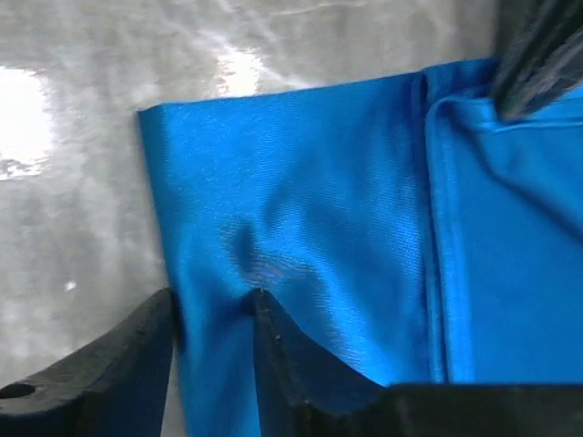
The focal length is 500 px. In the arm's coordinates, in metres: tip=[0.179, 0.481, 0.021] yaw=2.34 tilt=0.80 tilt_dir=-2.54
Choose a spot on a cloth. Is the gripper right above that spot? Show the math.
Cloth: pixel (438, 239)
Where the gripper would land: (210, 301)
Offset right in the picture ≈ 0.073 m
Offset up in the picture ≈ 0.017 m
Picture right, in the arm's axes = (cos(yaw), sin(yaw)) = (cos(2.34), sin(2.34)) = (-0.696, 0.718)
Picture up, in the arm's axes = (-sin(yaw), cos(yaw)) = (-0.718, -0.696)
Move = offset right × picture right + offset up × picture up = 0.073 × (-0.696, 0.718) + 0.017 × (-0.718, -0.696) = (-0.063, 0.041) m
Target = tip + move = (0.179, 0.481) + (-0.063, 0.041) = (0.116, 0.522) m
Length of the move = √((-0.063)² + 0.041²) = 0.075 m
Lined up (within 0.02 m)? 0.075 ≥ 0.02, so no
